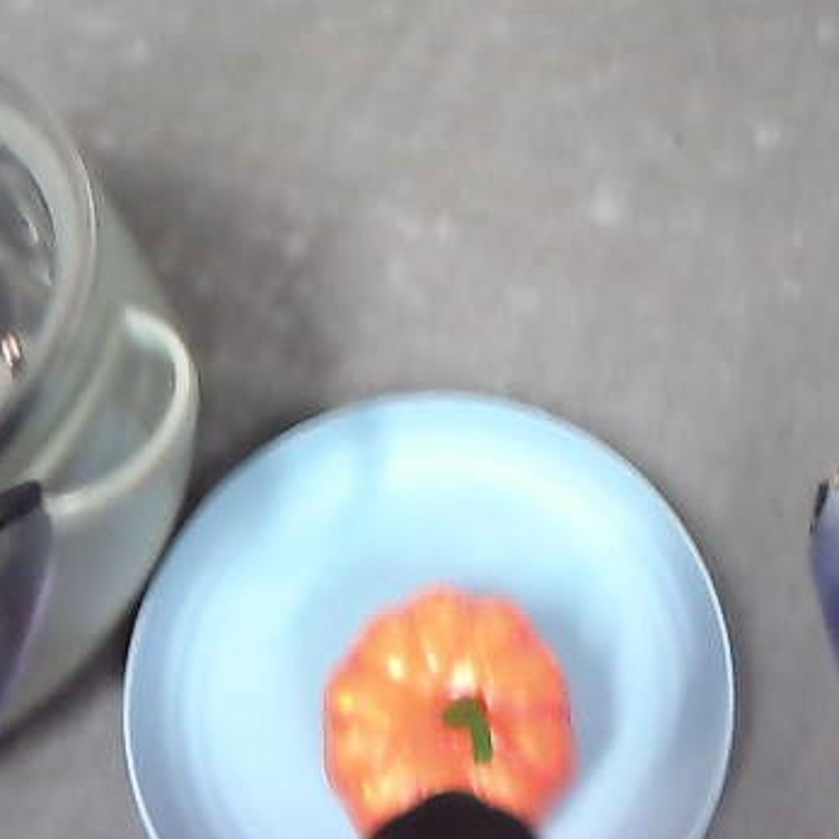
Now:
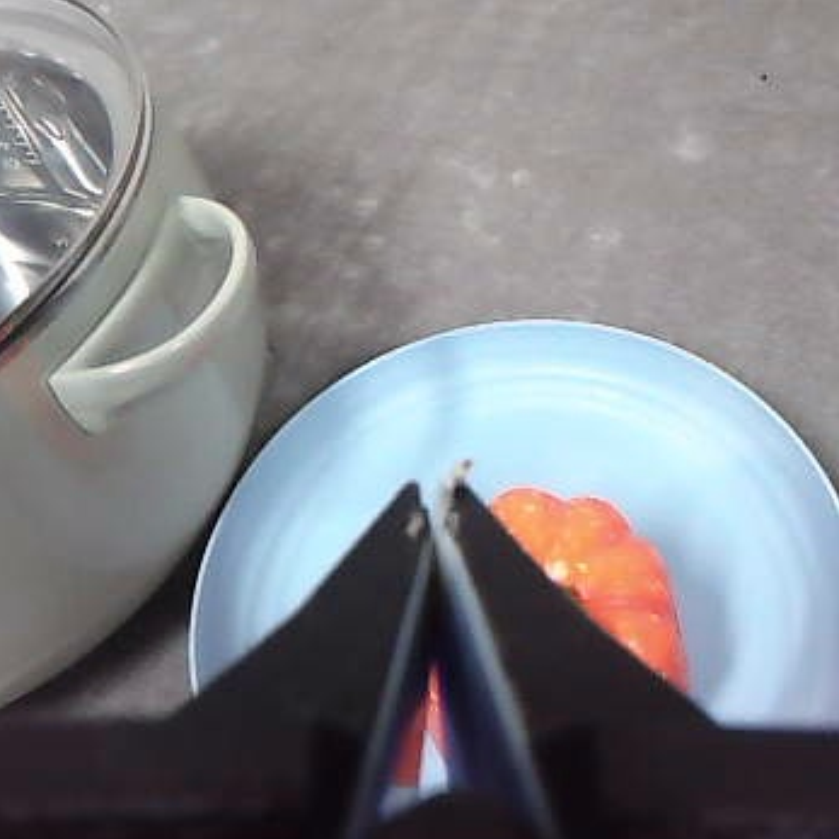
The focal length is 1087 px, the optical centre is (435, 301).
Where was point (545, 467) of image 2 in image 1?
[457, 537]
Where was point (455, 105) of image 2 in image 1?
[384, 143]
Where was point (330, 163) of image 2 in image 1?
[259, 197]
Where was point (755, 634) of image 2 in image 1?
[637, 710]
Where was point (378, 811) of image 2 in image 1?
on the gripper
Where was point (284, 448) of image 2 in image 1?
[214, 515]
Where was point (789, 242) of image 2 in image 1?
[691, 318]
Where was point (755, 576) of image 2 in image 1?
[640, 655]
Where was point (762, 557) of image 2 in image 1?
[648, 637]
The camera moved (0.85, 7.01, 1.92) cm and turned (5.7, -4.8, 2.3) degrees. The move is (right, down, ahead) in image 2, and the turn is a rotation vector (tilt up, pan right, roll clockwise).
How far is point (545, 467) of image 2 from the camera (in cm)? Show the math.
In image 1: (457, 537)
Lens distortion: small
Corrected for the turn = (457, 537) rotated by (-5.7, 4.8, -2.3) degrees = (562, 652)
Shift in y = 652 - 467 = 185 px
Pixels from centre = 652 - 301 = 351 px
Depth = (focal length · move down - pixels from centre · move ahead) / shift = (1087 · 7.01 - 351 · 1.92) / 185 = (7619.87 - 673.92) / 185 = 6945.95 / 185 = 37.5 cm
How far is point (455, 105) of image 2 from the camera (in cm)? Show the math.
In image 1: (384, 143)
Lens distortion: small
Corrected for the turn = (384, 143) rotated by (-5.7, 4.8, -2.3) degrees = (471, 253)
Shift in y = 253 - 105 = 148 px
Pixels from centre = 253 - 301 = -48 px
Depth = (focal length · move down - pixels from centre · move ahead) / shift = (1087 · 7.01 - (-48) · 1.92) / 148 = (7619.87 - (-92.16)) / 148 = 7712.03 / 148 = 52.1 cm
